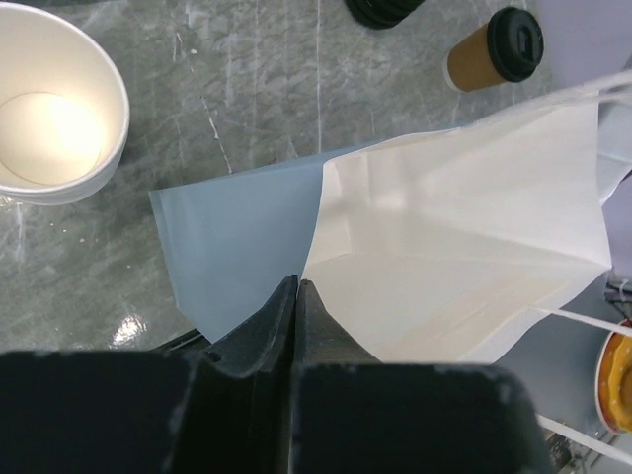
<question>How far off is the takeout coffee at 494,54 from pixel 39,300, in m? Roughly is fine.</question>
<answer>Around 0.53 metres.</answer>
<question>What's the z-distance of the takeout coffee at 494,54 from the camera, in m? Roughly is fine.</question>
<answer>Around 0.45 metres.</answer>
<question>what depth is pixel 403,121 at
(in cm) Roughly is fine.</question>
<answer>Around 50 centimetres.</answer>
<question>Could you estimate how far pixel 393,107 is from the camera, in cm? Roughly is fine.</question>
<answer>Around 49 centimetres.</answer>
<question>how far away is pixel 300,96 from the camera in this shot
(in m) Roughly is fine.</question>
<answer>Around 0.43 metres.</answer>
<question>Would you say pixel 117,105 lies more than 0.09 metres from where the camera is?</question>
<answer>Yes.</answer>
